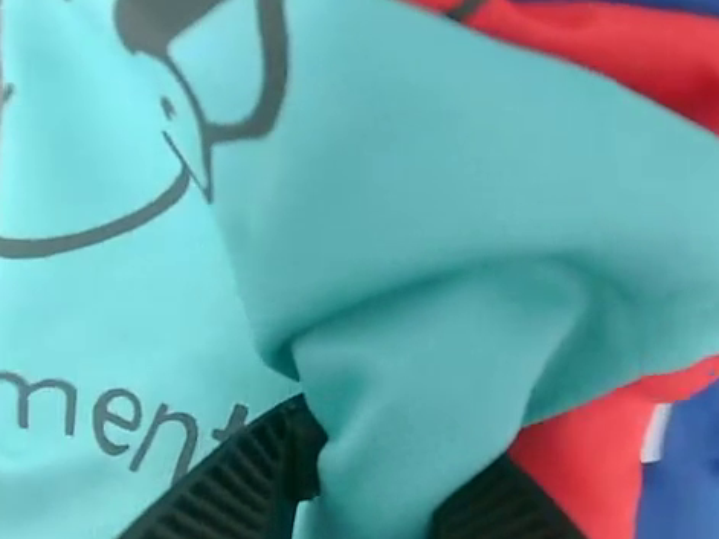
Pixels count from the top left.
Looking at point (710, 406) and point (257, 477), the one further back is point (710, 406).
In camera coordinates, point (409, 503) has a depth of 10 cm.
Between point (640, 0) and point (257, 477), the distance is 12 cm.
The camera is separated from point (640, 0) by 14 cm.
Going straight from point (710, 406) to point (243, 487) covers 10 cm.
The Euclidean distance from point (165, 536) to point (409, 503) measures 3 cm.
